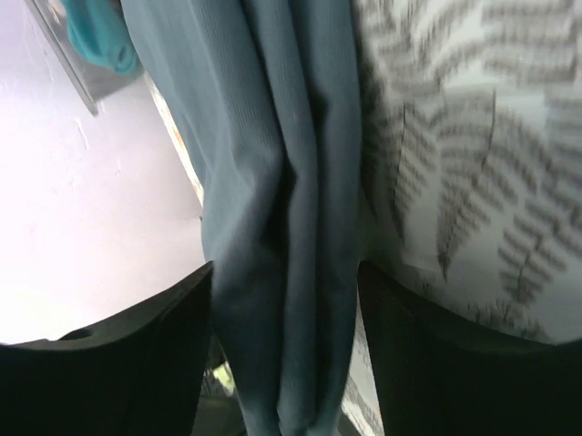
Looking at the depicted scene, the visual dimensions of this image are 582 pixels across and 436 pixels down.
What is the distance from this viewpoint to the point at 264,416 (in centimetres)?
13.9

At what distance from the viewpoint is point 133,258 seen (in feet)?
2.644

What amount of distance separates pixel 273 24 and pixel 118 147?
0.718 metres

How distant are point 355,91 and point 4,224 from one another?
0.807m

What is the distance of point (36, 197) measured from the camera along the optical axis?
2.235 ft

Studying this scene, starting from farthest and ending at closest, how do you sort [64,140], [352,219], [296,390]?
[64,140]
[296,390]
[352,219]

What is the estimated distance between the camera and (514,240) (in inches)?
2.98

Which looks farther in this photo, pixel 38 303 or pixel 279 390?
pixel 38 303

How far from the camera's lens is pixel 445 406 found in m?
0.066

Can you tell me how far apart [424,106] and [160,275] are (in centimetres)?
85.8

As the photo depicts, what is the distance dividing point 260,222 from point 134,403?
0.058 meters

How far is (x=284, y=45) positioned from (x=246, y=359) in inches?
4.13

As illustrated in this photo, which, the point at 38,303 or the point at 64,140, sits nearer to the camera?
the point at 64,140

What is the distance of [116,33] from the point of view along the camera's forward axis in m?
0.439

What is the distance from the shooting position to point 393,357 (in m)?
0.099

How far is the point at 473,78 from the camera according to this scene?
6.7 cm

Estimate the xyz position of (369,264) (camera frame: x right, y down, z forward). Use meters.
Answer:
(0.030, 0.018, 0.139)

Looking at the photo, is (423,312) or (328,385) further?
(328,385)

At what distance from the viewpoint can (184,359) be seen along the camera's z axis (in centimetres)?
10.2

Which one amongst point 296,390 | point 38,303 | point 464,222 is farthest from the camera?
point 38,303

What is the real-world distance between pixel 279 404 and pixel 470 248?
94mm

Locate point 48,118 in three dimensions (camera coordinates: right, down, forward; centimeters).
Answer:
(-44.1, -18.1, 64.8)

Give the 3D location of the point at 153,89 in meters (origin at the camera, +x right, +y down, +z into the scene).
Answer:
(-0.223, -0.208, 0.579)
